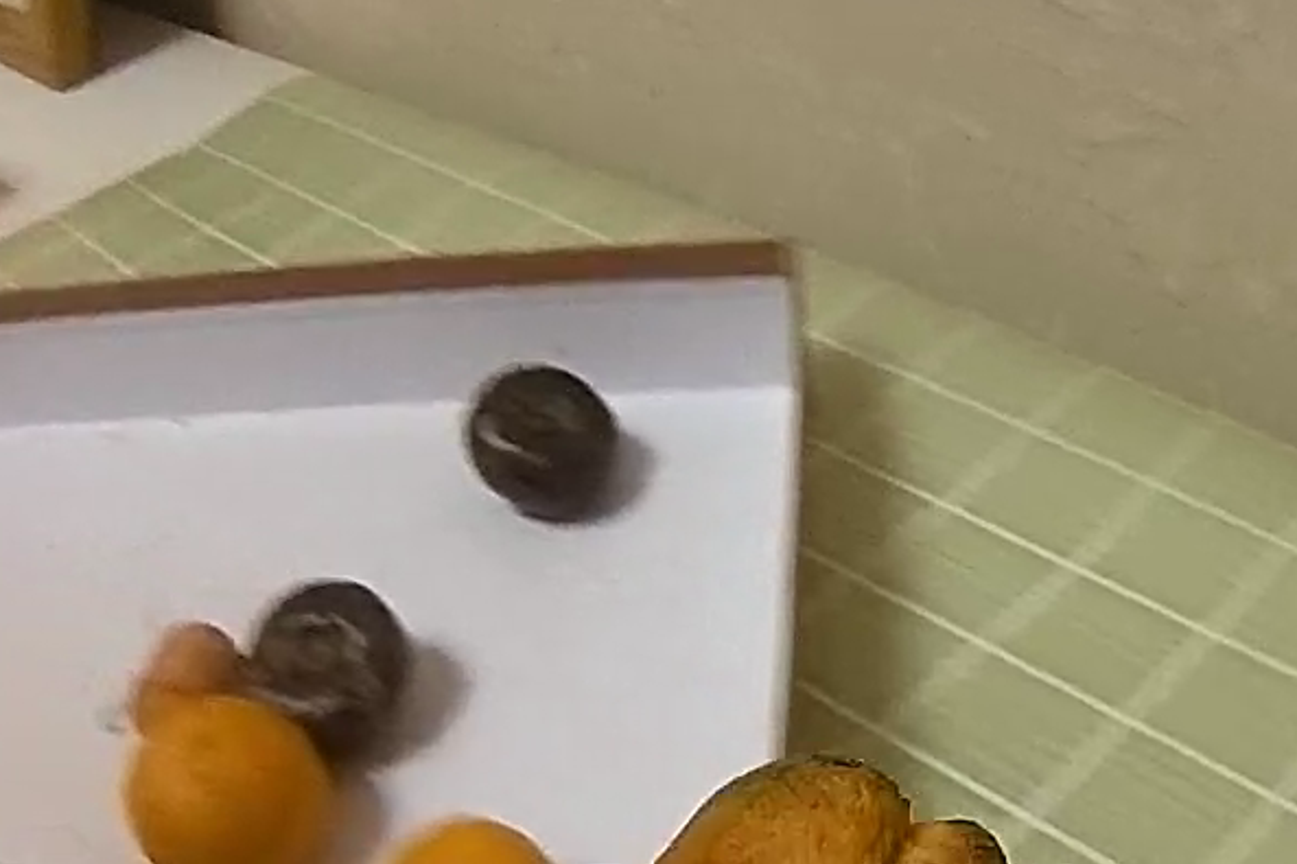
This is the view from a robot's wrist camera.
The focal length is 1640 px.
The real width of the dark fruit at column 543, row 436 is roughly 40 mm.
The camera is separated from the dark fruit at column 543, row 436 by 393 mm.
